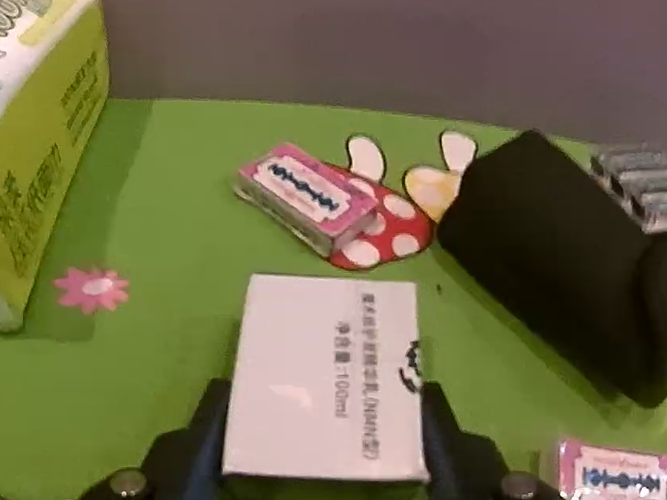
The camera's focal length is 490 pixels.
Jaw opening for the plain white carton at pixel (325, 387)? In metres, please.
Roughly 0.046 metres
